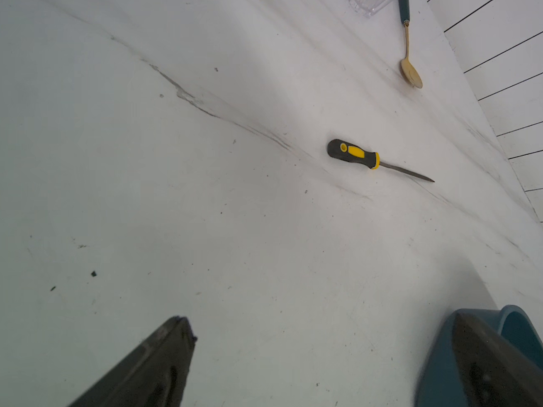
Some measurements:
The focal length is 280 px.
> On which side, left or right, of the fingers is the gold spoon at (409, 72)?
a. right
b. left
a. right
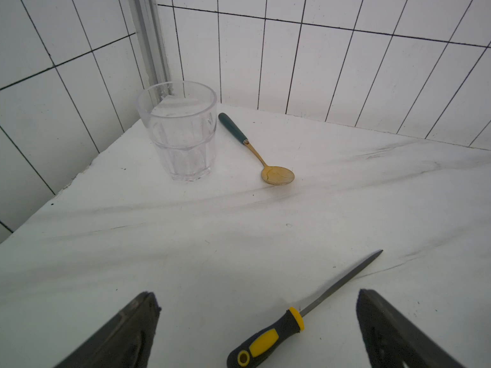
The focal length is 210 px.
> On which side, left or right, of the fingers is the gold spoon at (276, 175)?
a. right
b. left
a. right
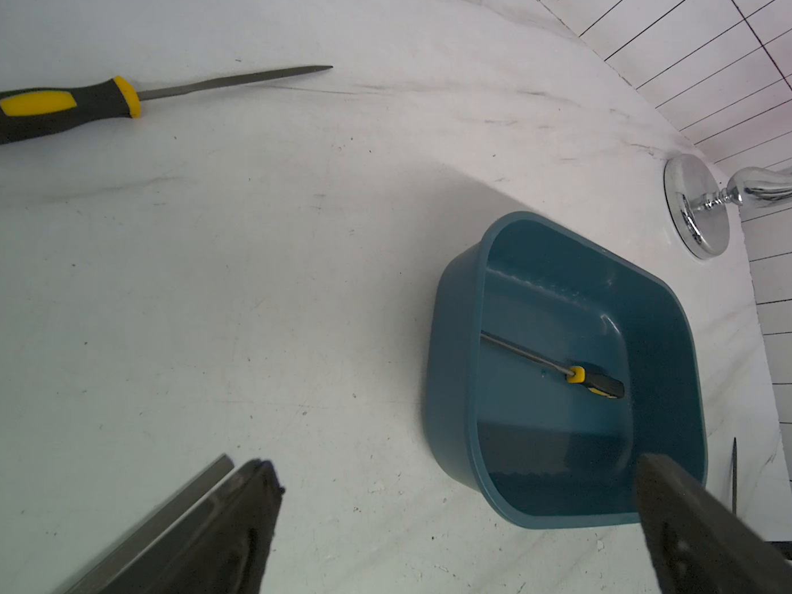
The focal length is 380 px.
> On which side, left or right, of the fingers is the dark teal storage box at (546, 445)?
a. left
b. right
b. right
